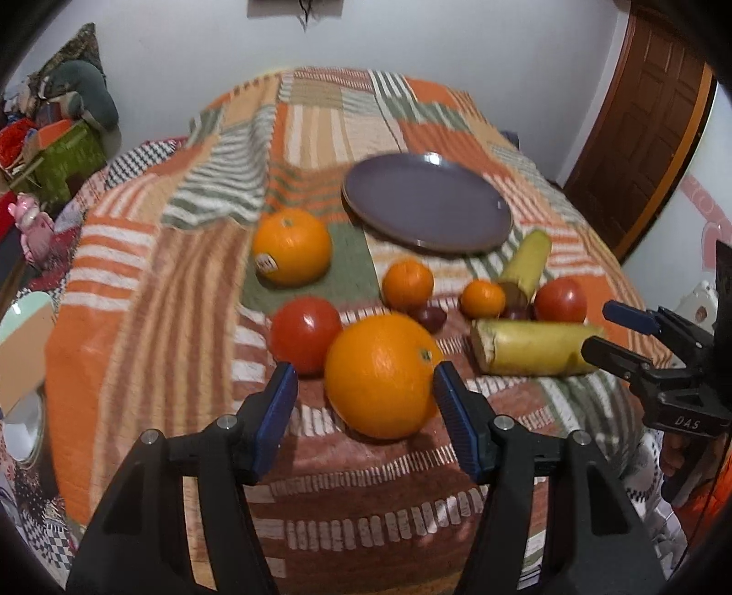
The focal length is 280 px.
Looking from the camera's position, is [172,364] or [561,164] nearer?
[172,364]

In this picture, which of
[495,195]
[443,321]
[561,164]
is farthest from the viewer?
[561,164]

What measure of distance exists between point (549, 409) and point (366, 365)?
0.13 metres

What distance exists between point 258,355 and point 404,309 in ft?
0.34

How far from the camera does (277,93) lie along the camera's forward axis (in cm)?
39.8

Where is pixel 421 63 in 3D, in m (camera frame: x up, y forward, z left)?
(1.146, 1.016, -0.268)

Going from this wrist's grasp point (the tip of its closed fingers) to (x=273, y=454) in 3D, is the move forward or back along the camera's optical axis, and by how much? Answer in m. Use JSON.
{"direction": "back", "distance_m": 0.054}

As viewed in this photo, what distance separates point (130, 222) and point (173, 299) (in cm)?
11.6

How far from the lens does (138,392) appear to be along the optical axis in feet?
0.47

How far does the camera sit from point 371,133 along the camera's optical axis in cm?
40.4

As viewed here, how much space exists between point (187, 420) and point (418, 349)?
5.77 inches

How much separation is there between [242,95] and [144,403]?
0.56 metres

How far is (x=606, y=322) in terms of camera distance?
214 mm

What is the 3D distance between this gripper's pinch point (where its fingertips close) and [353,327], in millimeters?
21

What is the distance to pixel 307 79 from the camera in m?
0.44

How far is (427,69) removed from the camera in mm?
1048

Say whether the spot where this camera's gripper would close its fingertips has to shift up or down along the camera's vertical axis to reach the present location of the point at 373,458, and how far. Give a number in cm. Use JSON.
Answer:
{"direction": "down", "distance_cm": 5.2}

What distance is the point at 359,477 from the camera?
12.3cm

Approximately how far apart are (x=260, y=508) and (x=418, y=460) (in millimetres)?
89

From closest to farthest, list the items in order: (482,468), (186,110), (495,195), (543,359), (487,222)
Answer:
1. (482,468)
2. (543,359)
3. (487,222)
4. (495,195)
5. (186,110)

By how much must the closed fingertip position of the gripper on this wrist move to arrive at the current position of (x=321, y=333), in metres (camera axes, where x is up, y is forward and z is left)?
(0.014, 0.023, 0.025)

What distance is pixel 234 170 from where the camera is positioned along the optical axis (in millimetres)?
322

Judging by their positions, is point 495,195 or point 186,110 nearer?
point 495,195

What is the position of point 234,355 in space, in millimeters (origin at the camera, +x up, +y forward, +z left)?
(-36, 156, 81)

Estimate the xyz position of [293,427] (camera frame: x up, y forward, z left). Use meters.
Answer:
(-0.072, 0.139, 0.040)

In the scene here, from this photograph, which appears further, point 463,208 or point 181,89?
point 181,89

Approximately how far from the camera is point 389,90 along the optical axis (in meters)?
0.52
